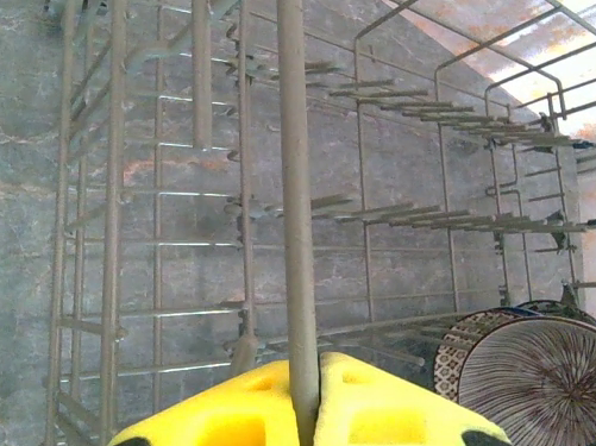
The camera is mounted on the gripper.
**distance gripper fingertips→the dish rack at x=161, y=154 in mm? No need to be exact.**
255mm

